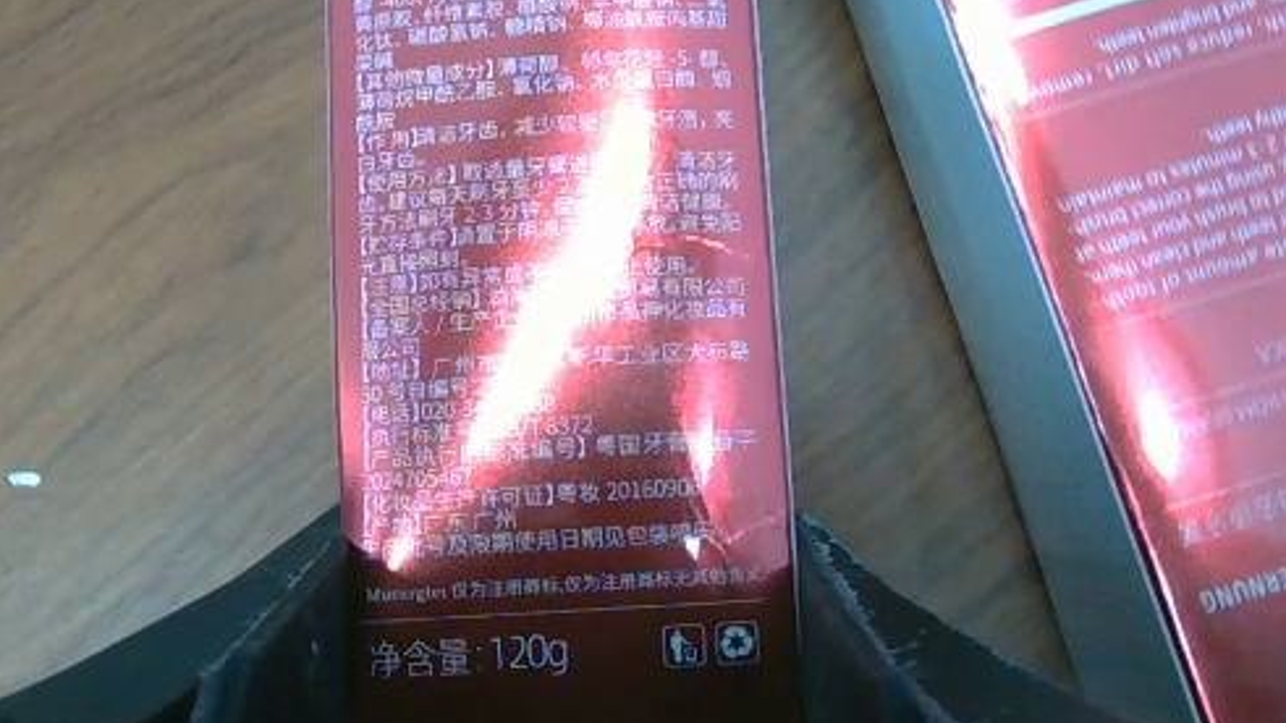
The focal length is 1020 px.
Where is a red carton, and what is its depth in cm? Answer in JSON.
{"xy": [543, 205], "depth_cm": 12.5}
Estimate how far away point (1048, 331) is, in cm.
12.7
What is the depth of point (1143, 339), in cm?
12.2
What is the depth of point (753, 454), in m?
0.121
